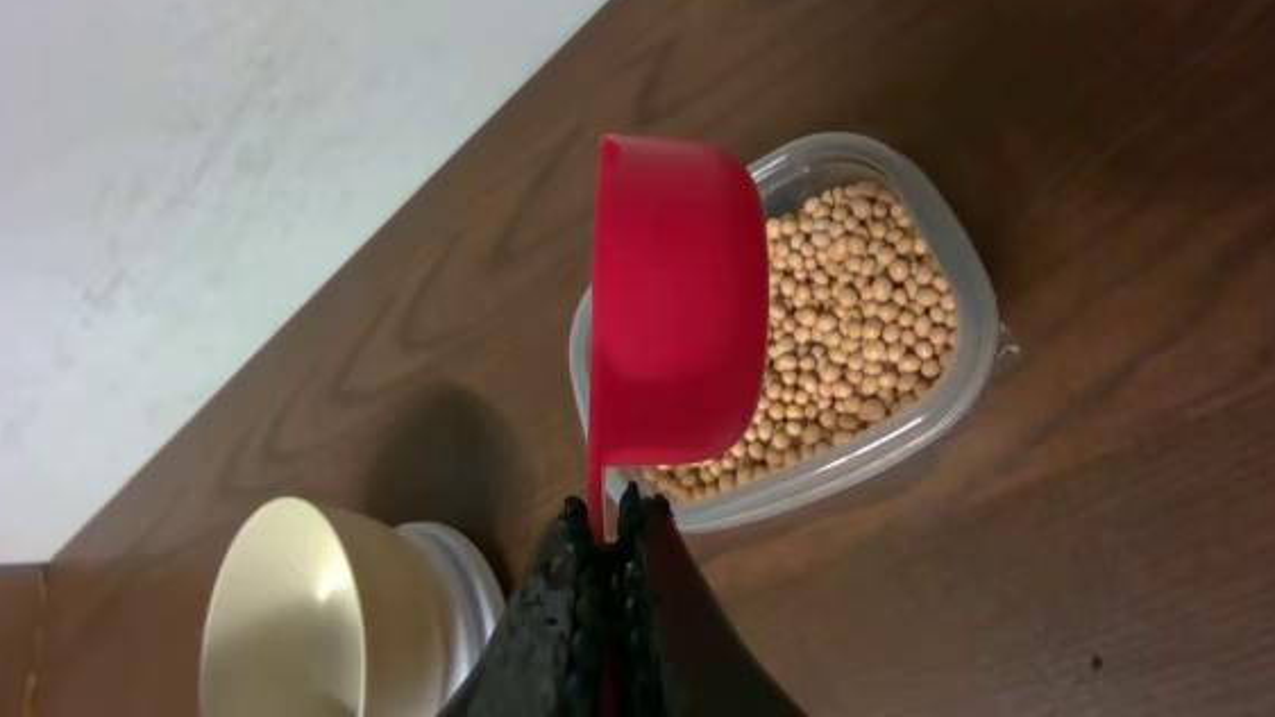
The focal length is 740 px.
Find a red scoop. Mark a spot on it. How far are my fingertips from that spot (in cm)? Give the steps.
Where the fingertips would meet: at (586, 575), depth ≈ 9.5 cm
Red scoop: at (674, 332), depth ≈ 9.1 cm
Forward = object depth − fingertip depth = 9.1 − 9.5 = -0.4 cm
Right of the fingertips ≈ 1.1 cm
Down from the fingertips ≈ -3.1 cm
Straight-line distance = √(forward² + right² + down²) = √((-0.4)² + 1.1² + (-3.1)²) = 3.3 cm
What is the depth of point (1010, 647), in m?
0.254
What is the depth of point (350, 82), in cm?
46.3
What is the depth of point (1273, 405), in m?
0.224
